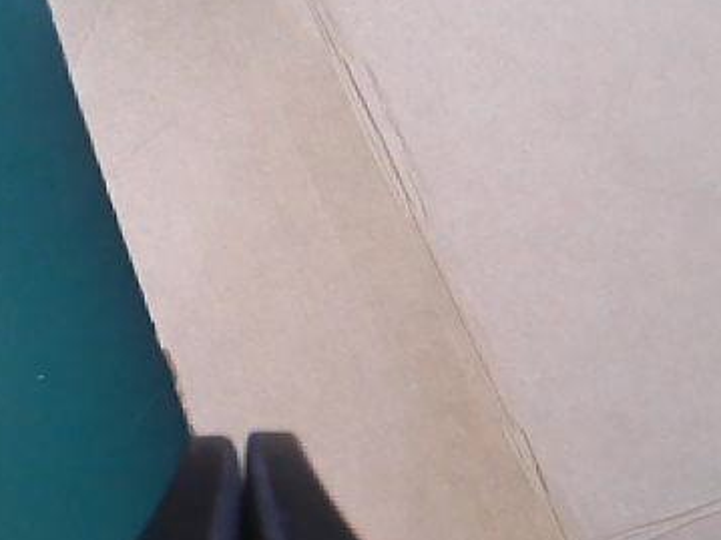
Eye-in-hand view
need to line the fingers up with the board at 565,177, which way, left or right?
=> Right
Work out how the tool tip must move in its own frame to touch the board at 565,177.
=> 4.3 in to the right; 0.9 in down; 8.4 in forward
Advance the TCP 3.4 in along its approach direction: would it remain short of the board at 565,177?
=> Yes
